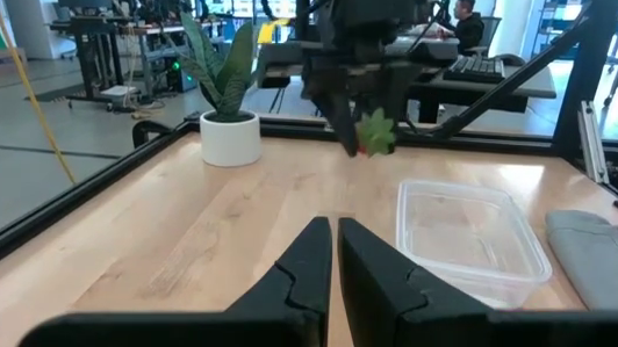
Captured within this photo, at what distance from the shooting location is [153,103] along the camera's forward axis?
384.5 centimetres

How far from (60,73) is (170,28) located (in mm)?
1731

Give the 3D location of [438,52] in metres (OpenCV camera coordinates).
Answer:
(0.116, -0.109, 0.338)

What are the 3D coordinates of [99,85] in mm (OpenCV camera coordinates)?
(-2192, -923, 3861)

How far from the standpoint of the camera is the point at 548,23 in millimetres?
3852

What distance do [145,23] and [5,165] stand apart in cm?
207.8

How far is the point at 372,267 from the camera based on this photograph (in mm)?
75

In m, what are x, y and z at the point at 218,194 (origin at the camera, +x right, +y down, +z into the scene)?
(-0.123, 0.028, 0.511)

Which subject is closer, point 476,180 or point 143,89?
point 476,180

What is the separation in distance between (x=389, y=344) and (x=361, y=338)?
1.8 cm

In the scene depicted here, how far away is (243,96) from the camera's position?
591 millimetres

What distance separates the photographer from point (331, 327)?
0.302 m

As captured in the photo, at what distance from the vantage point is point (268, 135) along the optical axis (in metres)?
0.743

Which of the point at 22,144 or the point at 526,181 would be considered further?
the point at 22,144

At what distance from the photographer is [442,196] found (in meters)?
0.456

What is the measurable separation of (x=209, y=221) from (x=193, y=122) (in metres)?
0.364

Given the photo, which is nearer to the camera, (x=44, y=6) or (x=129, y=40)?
(x=129, y=40)

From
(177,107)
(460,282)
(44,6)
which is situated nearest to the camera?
(460,282)

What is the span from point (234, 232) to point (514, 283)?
277mm

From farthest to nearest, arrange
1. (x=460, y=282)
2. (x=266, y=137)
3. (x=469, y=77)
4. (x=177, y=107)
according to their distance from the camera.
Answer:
1. (x=177, y=107)
2. (x=469, y=77)
3. (x=266, y=137)
4. (x=460, y=282)

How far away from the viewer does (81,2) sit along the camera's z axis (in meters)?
3.545

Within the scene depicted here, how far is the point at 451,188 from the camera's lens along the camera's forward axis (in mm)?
441

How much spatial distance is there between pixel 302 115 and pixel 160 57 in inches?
147.71
